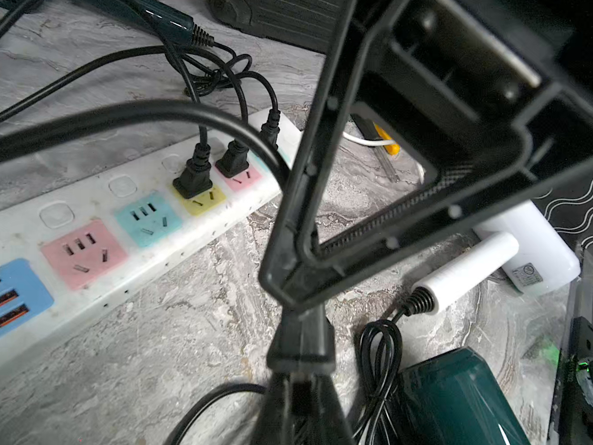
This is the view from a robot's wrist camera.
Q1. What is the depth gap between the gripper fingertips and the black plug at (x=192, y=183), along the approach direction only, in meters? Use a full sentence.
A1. Along the tool axis, the black plug at (x=192, y=183) sits beyond the tool tip by 0.148 m.

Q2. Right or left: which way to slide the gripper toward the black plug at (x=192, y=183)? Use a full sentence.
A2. The black plug at (x=192, y=183) is positioned to the gripper's left.

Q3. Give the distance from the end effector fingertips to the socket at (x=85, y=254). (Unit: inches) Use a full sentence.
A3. The distance from the fingertips to the socket at (x=85, y=254) is 6.3 in.

